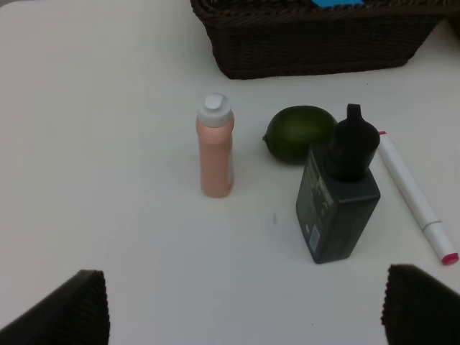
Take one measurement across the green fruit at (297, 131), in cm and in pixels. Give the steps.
Physical size: about 6.8 cm
Edge pixels: (272, 154), (322, 109)
Size in the image = sqrt((322 - 272)^2 + (154 - 109)^2) = 67 px
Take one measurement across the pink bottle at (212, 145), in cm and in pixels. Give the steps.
Physical size: about 2.8 cm
Edge pixels: (199, 145), (231, 145)
Size in the image = 231 - 199 = 32 px
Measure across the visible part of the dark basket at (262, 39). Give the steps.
Physical size: about 24.7 cm
Edge pixels: (210, 39), (425, 39)
Size in the image = 425 - 210 = 215 px
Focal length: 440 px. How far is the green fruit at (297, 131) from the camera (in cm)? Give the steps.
Depth = focal length * physical size / size in the image = 440 * 6.8 / 67 = 44.7 cm
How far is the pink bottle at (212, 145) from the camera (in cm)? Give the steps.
Depth = focal length * physical size / size in the image = 440 * 2.8 / 32 = 38.5 cm
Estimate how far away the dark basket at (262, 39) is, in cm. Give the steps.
Depth = focal length * physical size / size in the image = 440 * 24.7 / 215 = 50.5 cm
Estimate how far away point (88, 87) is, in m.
0.533
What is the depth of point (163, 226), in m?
0.417
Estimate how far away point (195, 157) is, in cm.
47.0
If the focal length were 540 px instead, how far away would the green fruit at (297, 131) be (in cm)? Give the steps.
Depth = focal length * physical size / size in the image = 540 * 6.8 / 67 = 54.8 cm
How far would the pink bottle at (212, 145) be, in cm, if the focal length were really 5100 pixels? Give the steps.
Depth = focal length * physical size / size in the image = 5100 * 2.8 / 32 = 446.2 cm
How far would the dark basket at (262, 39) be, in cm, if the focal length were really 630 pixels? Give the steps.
Depth = focal length * physical size / size in the image = 630 * 24.7 / 215 = 72.4 cm
